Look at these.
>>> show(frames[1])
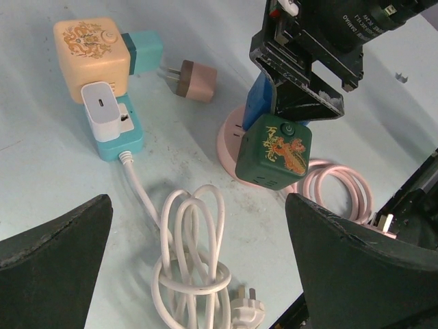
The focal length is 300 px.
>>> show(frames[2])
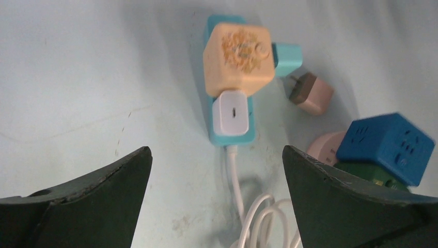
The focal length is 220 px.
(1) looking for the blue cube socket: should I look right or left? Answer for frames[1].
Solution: Left
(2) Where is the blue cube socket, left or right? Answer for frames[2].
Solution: Right
